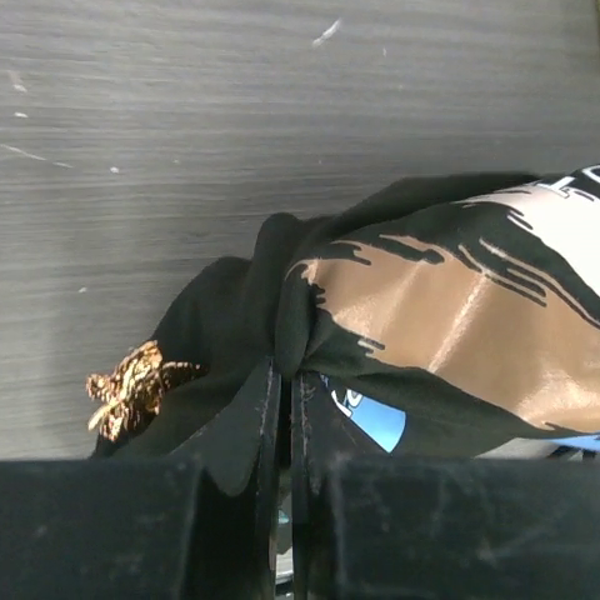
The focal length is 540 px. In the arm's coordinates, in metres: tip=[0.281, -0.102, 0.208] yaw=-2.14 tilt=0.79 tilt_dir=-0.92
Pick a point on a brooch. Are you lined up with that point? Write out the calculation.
Brooch: at (134, 389)
Where the gripper would land if lowered straight down: (281, 368)
Gap right in the picture ≈ -0.038 m
Gap up in the picture ≈ -0.009 m
Picture right, in the arm's axes = (cos(yaw), sin(yaw)) = (cos(-2.14), sin(-2.14)) = (-0.539, -0.842)
Picture up, in the arm's axes = (-sin(yaw), cos(yaw)) = (0.842, -0.539)
Move = gap right × picture right + gap up × picture up = -0.038 × (-0.539, -0.842) + (-0.009) × (0.842, -0.539) = (0.013, 0.037) m
New position = tip + move = (0.281, -0.102) + (0.013, 0.037) = (0.294, -0.065) m
Length of the move = √(0.013² + 0.037²) = 0.039 m
Lined up (within 0.02 m)? 0.039 ≥ 0.02, so no
